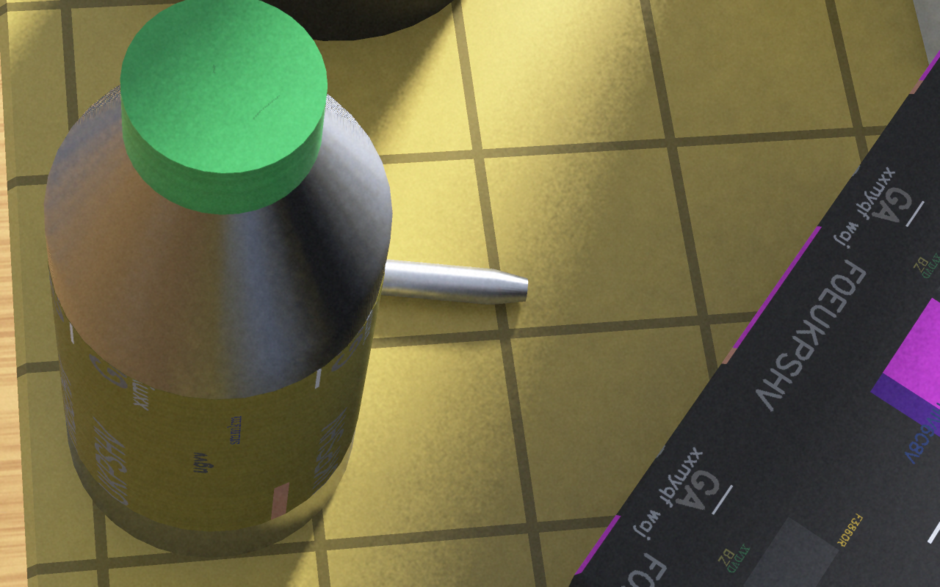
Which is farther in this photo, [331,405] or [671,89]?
[671,89]

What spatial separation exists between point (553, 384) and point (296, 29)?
5.63 inches

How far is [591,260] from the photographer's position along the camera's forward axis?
485mm

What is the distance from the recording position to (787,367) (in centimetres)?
40.8

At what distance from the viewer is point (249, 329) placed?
364 millimetres

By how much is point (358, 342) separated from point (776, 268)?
12.8 cm

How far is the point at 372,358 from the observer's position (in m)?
0.470

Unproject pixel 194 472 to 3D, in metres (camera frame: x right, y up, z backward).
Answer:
(-0.048, -0.031, -0.409)

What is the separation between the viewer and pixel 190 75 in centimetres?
34.3

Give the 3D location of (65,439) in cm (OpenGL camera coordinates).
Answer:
(-7.8, -2.8, -45.6)

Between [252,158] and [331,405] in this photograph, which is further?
[331,405]

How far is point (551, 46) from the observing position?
1.661ft

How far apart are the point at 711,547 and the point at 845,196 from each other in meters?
0.073

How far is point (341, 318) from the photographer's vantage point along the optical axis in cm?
37.2

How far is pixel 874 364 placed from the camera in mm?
410

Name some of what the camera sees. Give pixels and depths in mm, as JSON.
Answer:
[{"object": "bottle", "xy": [215, 281], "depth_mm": 358}]

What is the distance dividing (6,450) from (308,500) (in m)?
0.686

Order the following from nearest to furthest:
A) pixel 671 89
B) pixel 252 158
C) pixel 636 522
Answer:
pixel 252 158 < pixel 636 522 < pixel 671 89
